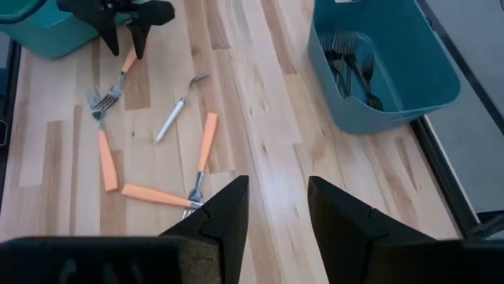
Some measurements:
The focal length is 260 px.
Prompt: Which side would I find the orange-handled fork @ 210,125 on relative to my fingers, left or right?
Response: Easy: left.

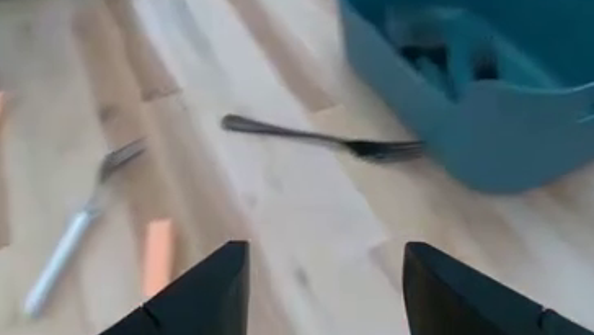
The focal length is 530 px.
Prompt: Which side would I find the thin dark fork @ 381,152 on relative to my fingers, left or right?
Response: Easy: right.

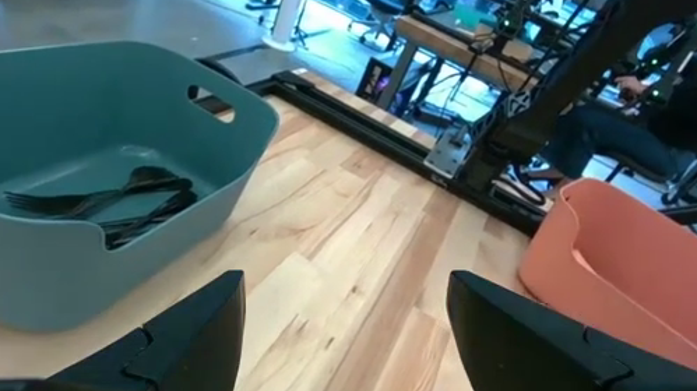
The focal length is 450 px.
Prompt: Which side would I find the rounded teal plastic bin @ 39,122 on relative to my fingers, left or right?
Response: Easy: left.

